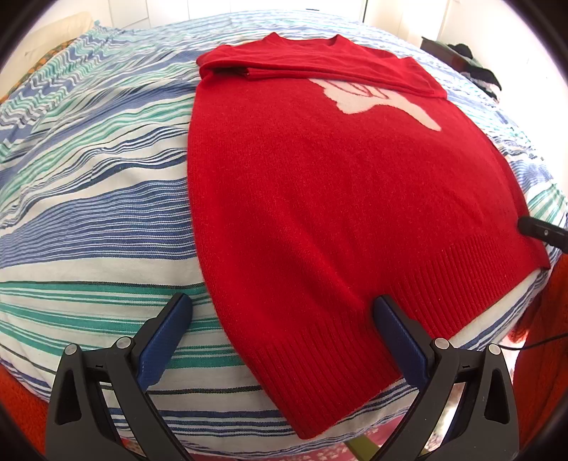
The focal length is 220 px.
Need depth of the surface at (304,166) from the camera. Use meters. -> 0.120 meters
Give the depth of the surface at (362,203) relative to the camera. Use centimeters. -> 10.9 centimeters
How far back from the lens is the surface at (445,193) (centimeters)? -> 11.7 centimeters
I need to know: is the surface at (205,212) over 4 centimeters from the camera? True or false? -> true
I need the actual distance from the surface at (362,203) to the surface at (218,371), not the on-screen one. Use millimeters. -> 109 millimeters
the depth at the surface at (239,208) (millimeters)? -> 106 millimeters
